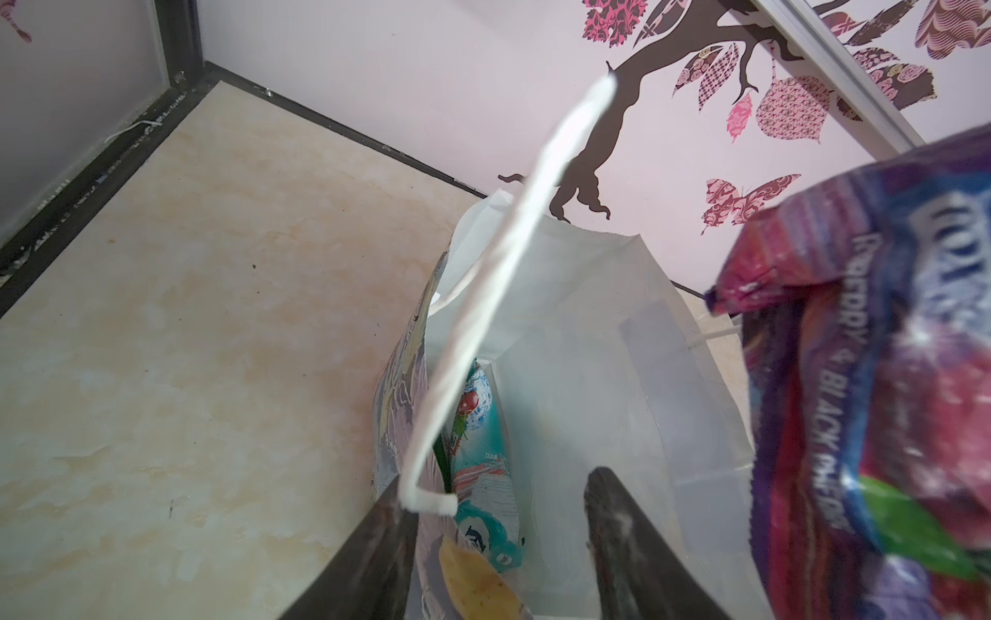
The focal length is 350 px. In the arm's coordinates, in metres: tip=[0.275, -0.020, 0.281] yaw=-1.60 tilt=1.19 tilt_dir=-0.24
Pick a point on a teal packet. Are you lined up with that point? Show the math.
Teal packet: at (483, 471)
Going straight down, the gripper lands at: (346, 560)
Gap right in the image ~ 0.087 m
Gap up in the image ~ 0.056 m
Image right, in the arm's axes = (cos(yaw), sin(yaw)) = (cos(-1.60), sin(-1.60)) = (-0.029, -1.000)
Image up, in the arm's axes = (-sin(yaw), cos(yaw)) = (1.000, -0.029)
Move = gap right * image right + gap up * image up = 0.087 * (-0.029, -1.000) + 0.056 * (1.000, -0.029) = (0.053, -0.089) m
New position = tip + move = (0.275, -0.020) + (0.053, -0.089) = (0.328, -0.109) m
Distance to move = sqrt(0.053**2 + (-0.089)**2) = 0.104 m
Lined up (within 0.02 m)? 0.104 >= 0.02, so no
